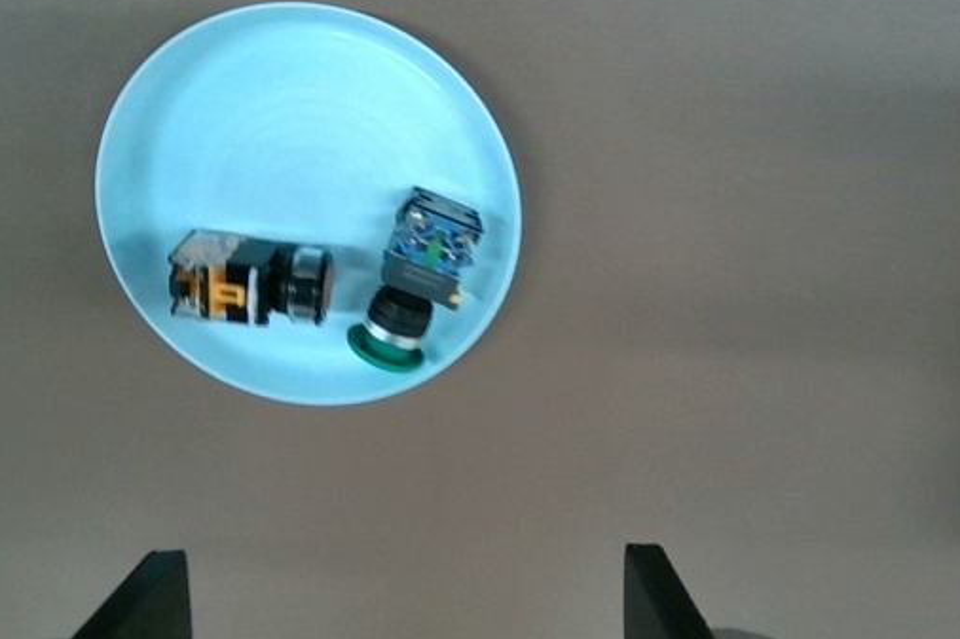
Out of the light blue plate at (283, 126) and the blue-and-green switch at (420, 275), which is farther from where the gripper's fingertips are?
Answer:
light blue plate
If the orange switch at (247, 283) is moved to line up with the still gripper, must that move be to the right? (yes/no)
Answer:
yes
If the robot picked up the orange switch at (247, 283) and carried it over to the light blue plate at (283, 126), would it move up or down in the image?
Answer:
up
